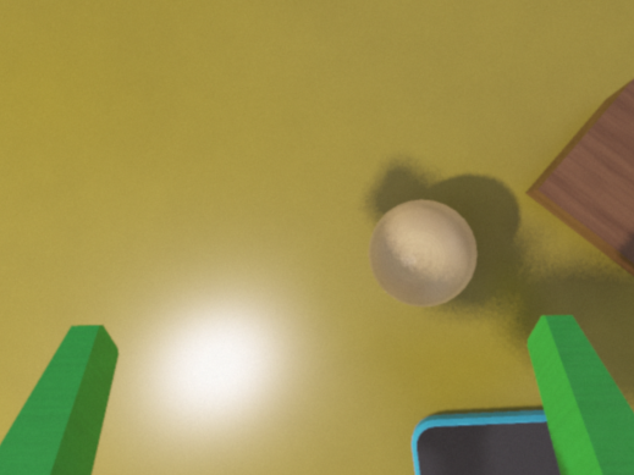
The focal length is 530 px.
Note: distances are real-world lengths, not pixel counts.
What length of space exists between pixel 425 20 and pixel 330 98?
0.161 ft

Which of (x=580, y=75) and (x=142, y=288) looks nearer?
(x=580, y=75)

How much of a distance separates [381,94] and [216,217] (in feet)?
0.29

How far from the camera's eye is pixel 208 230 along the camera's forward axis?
0.24 m

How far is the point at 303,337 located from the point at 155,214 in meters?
0.09

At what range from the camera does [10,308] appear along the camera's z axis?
0.883 ft

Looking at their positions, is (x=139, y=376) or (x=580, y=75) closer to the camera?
(x=580, y=75)

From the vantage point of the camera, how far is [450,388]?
0.22 metres

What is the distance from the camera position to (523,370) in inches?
8.18

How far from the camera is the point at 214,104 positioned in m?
0.24

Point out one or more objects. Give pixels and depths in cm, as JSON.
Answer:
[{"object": "ball", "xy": [423, 253], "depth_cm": 17.7}]

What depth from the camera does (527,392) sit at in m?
0.21

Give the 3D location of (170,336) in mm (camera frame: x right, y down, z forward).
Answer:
(-68, 46, 247)

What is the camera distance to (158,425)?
0.25m

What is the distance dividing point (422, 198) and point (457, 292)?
4.6 centimetres

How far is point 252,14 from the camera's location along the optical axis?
9.03 inches

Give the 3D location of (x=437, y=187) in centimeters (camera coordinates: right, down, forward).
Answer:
(4.9, -2.0, 21.3)
